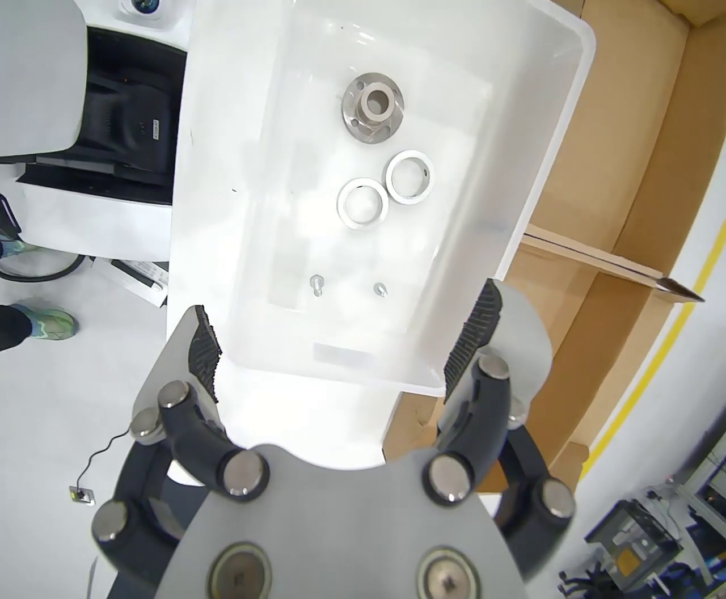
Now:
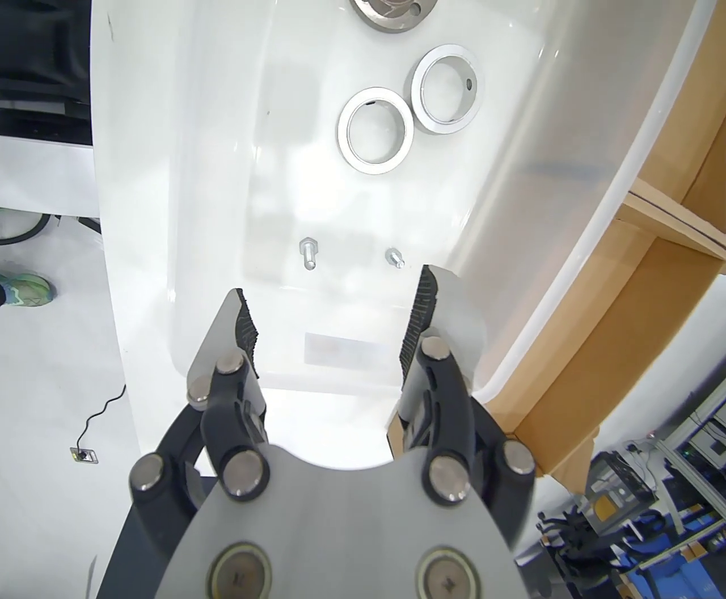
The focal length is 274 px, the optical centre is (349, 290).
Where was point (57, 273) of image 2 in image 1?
[81, 309]
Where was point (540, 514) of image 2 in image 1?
[561, 573]
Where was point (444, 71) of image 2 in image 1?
[408, 165]
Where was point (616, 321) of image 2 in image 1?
[572, 342]
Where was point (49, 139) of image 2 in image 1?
[104, 196]
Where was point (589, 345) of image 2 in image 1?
[554, 365]
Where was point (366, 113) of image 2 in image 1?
[356, 193]
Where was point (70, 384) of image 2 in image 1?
[79, 419]
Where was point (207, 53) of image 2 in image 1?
[255, 157]
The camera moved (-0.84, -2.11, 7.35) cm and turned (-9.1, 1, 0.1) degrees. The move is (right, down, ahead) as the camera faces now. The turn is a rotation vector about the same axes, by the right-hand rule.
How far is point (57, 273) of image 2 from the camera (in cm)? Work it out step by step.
Same point in image 1: (81, 309)
Lens distortion: too large to triangulate
Depth ≈ 86.2 cm
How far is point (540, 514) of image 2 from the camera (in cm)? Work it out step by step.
Same point in image 1: (561, 573)
Lens distortion: too large to triangulate
Depth ≈ 248.6 cm
